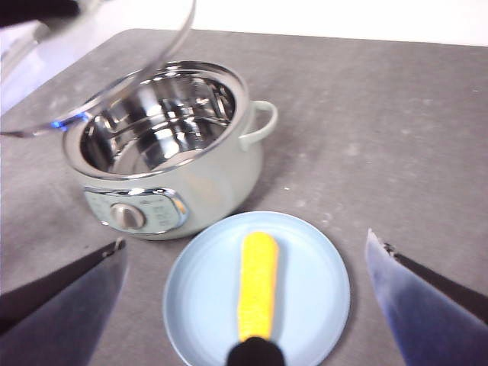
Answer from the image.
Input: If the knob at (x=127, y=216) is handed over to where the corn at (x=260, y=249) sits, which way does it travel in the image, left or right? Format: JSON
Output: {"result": "right"}
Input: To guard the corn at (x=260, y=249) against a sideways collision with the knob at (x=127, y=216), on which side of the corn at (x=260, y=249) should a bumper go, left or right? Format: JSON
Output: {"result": "left"}
